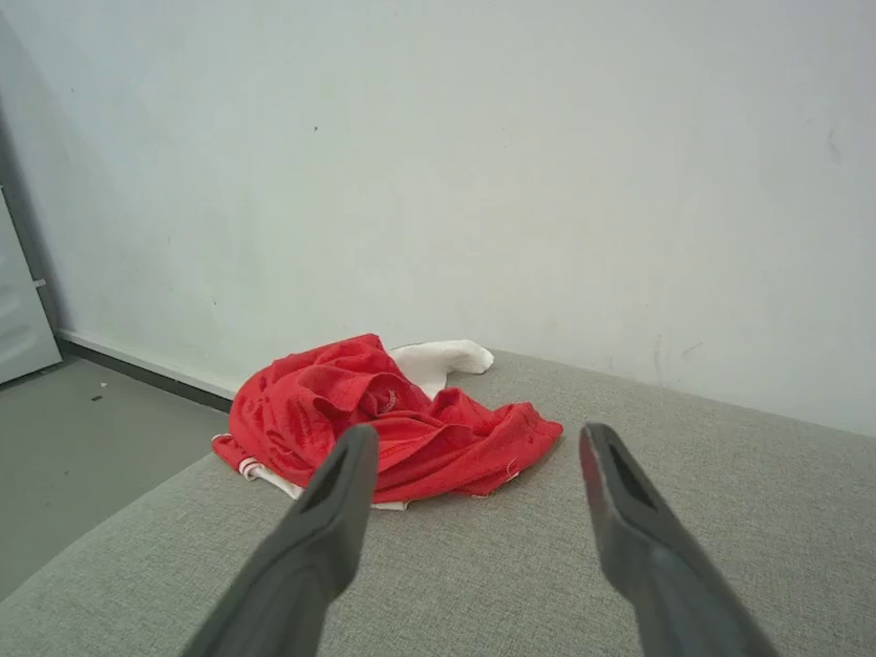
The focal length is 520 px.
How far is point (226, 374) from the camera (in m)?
1.087
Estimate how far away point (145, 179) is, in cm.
93.7
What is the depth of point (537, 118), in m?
0.585
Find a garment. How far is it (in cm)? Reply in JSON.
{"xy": [455, 447], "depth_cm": 33.0}
